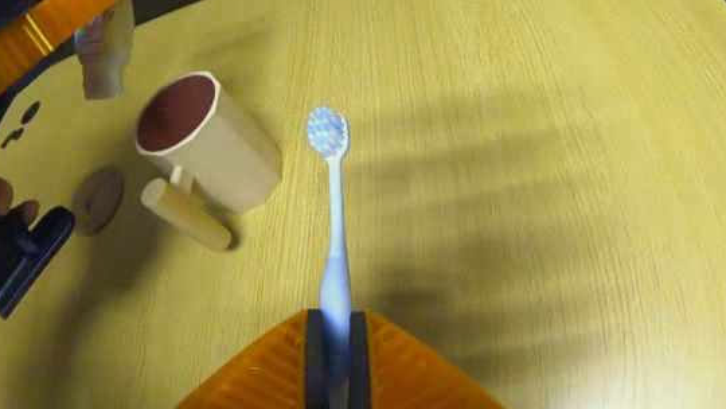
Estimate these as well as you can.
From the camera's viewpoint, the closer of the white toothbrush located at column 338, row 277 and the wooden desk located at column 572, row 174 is the white toothbrush.
